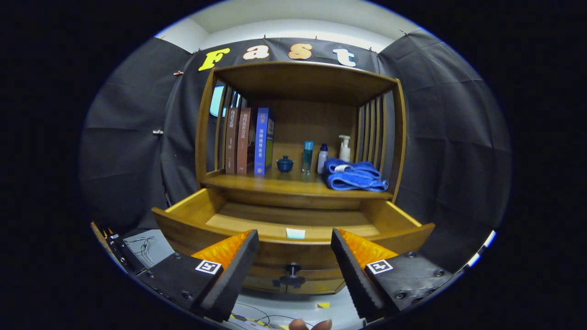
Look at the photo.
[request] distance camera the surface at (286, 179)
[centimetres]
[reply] 46.7
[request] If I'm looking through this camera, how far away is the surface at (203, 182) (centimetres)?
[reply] 34.2
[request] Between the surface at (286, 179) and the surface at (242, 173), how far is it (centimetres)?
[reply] 16.3
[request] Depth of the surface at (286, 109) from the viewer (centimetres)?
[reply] 63.6
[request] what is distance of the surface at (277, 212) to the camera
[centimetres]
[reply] 44.8
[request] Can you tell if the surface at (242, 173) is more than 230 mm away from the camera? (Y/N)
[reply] Y
